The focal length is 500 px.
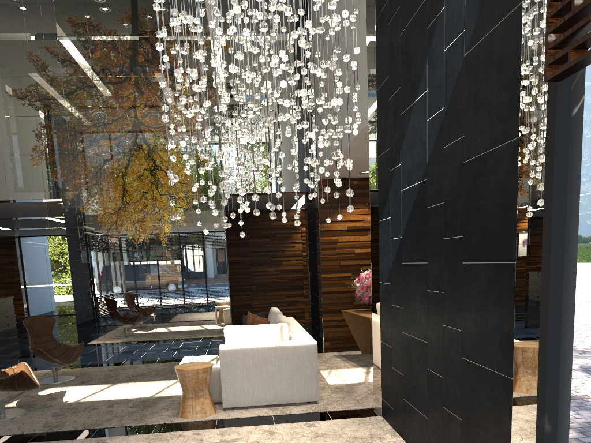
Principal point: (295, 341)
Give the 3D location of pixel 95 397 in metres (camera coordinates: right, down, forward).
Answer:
(-2.42, 0.69, 6.02)

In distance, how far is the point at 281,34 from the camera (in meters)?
8.74

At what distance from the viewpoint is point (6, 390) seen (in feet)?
17.3

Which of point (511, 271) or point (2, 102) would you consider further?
point (2, 102)

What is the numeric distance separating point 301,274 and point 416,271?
8.77m

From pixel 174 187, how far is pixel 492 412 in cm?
684

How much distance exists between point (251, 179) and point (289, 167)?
6192mm

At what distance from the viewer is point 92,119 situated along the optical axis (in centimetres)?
778

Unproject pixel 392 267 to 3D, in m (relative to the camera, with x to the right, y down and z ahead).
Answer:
(0.82, -0.62, 4.22)

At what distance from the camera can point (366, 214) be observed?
8.01 m

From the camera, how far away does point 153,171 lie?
315 inches

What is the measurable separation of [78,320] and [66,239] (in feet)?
32.2

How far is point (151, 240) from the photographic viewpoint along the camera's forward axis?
8.15 meters

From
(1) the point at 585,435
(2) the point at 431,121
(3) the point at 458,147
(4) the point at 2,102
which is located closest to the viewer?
(1) the point at 585,435

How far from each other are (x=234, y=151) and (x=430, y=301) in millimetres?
6679

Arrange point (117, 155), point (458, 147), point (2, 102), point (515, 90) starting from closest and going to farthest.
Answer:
point (515, 90) < point (458, 147) < point (117, 155) < point (2, 102)

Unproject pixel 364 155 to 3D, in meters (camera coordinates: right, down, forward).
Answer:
(0.86, -2.32, 6.21)

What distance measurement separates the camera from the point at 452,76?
2863 millimetres

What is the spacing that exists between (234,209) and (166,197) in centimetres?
363

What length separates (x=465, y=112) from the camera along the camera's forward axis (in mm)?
2733

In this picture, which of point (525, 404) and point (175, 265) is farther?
point (175, 265)

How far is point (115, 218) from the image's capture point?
804 centimetres

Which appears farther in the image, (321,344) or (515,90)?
(321,344)
